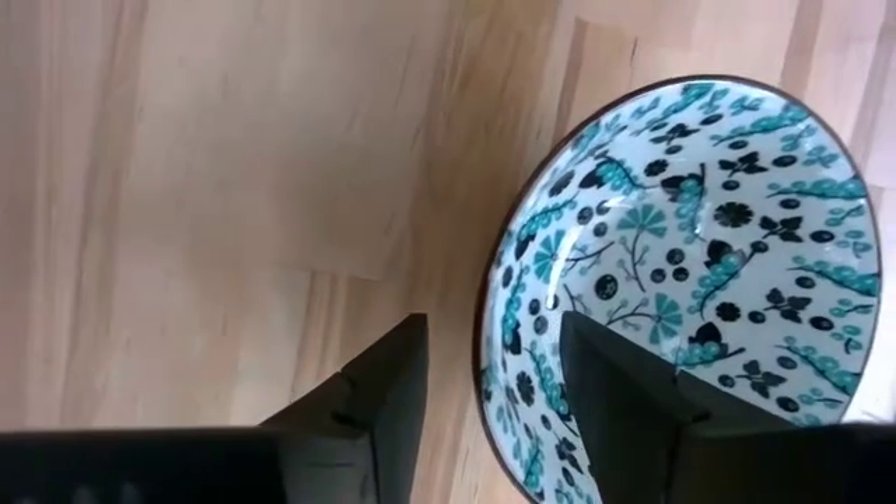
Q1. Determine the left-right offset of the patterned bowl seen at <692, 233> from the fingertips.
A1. Probably 2.7in to the right.

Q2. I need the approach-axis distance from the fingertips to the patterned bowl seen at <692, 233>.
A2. Around 1.9in to go.

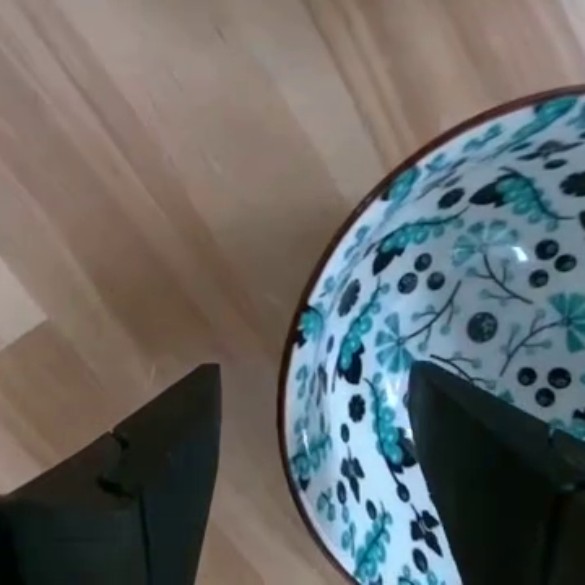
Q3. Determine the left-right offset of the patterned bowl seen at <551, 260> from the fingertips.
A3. Probably 2.6in to the right.

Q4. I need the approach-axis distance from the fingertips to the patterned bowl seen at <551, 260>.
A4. Around 1.6in to go.

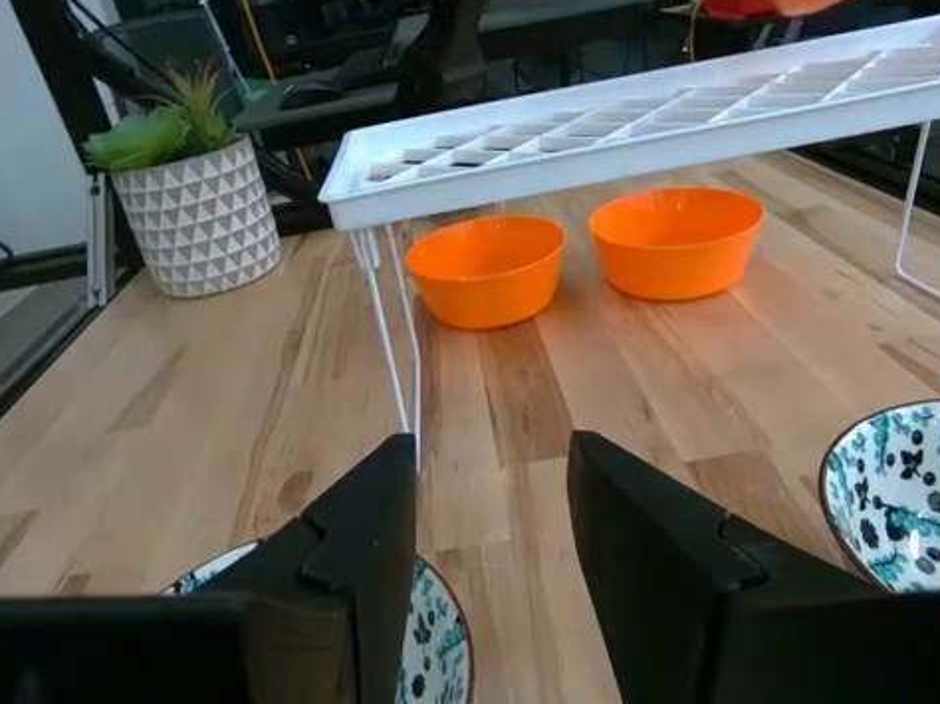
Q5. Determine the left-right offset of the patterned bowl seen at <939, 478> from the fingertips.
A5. Probably 6.9in to the right.

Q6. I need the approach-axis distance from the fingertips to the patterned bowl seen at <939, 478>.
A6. Around 4.2in to go.

